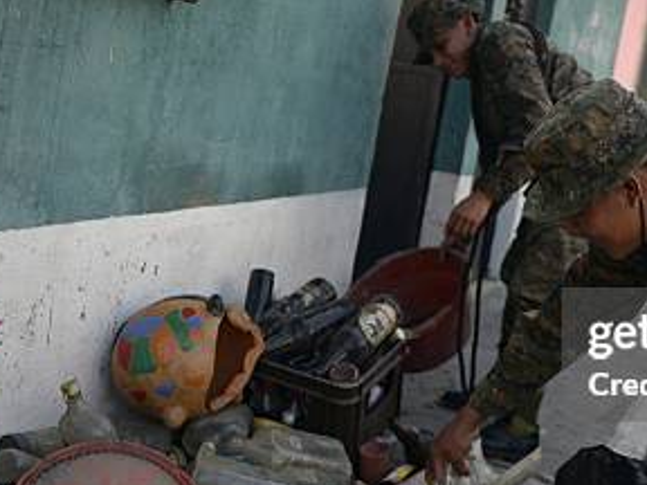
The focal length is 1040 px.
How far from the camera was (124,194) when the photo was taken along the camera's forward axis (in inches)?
124

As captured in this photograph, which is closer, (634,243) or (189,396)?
(634,243)

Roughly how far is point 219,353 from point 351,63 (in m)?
1.69

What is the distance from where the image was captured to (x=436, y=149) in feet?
21.5

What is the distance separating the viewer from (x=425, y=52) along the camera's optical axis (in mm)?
4430

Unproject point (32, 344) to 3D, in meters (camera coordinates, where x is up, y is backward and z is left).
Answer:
(-0.27, -2.88, 0.77)

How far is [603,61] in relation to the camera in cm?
1002

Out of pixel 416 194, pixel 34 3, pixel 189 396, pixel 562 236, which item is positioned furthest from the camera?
pixel 416 194

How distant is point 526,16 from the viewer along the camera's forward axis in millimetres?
7316

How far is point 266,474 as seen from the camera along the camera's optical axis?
3052mm

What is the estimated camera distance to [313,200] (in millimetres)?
4466

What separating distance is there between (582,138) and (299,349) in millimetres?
1985

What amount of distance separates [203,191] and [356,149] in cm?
138

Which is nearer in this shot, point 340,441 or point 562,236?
point 340,441

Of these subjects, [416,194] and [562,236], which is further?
[416,194]

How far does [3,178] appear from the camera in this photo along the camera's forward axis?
2.60 metres

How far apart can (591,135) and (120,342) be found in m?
1.80

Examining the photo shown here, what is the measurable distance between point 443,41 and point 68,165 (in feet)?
6.49

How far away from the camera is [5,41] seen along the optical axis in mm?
2490

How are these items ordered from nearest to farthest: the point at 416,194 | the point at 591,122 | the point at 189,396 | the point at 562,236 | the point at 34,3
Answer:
the point at 591,122 < the point at 34,3 < the point at 189,396 < the point at 562,236 < the point at 416,194

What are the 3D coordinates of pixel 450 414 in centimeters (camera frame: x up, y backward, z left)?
(-79, -478, -59)

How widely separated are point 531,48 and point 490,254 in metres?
3.67

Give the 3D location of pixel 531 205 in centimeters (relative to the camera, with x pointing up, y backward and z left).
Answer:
(7, -195, -40)
